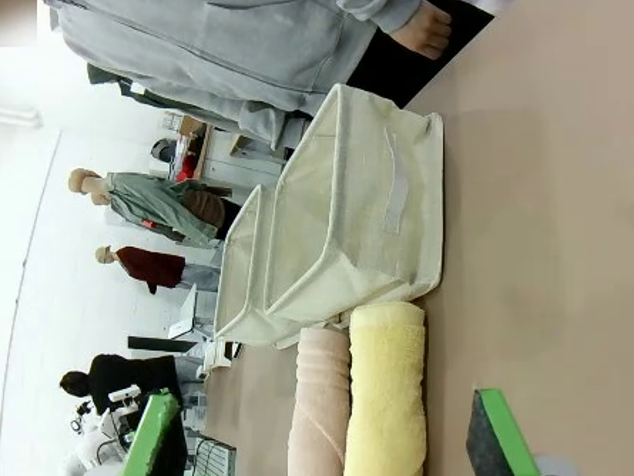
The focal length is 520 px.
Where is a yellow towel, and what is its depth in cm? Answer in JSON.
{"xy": [386, 428], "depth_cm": 48.0}
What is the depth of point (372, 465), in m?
0.466
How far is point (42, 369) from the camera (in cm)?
416.9
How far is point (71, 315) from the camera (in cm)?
448.3
